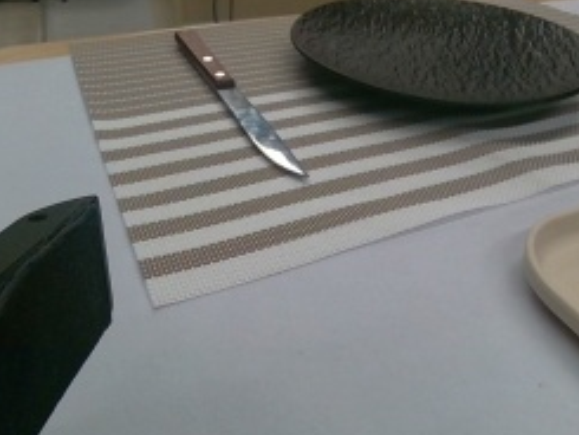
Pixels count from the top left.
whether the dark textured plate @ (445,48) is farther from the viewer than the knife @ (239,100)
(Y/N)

Y

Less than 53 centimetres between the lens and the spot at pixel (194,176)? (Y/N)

Y

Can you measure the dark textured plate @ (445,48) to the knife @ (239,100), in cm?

approximately 17.0 centimetres

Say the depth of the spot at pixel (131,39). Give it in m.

approximately 0.402 metres

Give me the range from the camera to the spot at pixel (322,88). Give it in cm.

approximately 33.4 centimetres

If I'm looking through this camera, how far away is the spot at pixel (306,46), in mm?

approximately 336 millimetres

